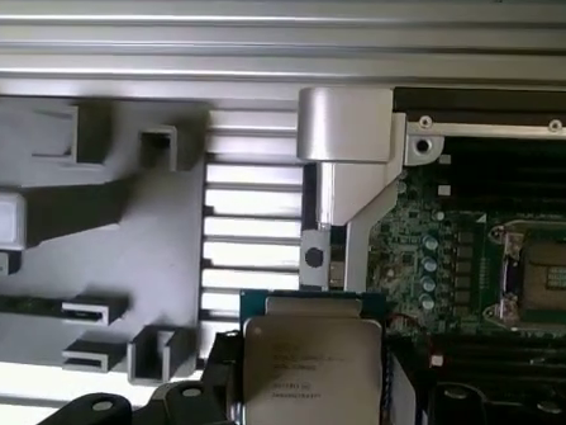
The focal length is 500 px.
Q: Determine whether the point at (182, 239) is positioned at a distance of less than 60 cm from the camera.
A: Yes
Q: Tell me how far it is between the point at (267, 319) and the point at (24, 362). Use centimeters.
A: 32.4 cm
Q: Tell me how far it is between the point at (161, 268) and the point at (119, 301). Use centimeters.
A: 4.0 cm
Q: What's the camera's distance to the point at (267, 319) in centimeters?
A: 13.9 cm
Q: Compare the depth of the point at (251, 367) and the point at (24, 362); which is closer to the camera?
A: The point at (251, 367)
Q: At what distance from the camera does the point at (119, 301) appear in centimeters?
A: 37.0 cm
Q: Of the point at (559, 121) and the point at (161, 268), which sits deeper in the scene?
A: The point at (161, 268)
